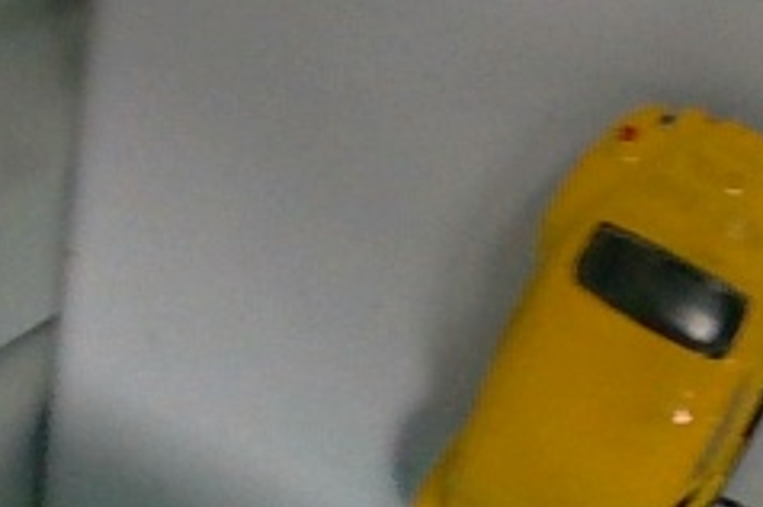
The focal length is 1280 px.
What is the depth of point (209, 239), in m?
0.27
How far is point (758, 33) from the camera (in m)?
0.21
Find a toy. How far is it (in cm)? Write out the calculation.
Location: (633, 377)
Edges: (508, 322), (746, 441)
Span in pixels = √((746 − 508)² + (441 − 322)²) = 266 px
Real span ≈ 4.2 cm
Distance from the camera = focal length × real span / span in pixels = 1280 × 4.2 / 266 = 20.2 cm
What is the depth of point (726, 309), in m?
0.19
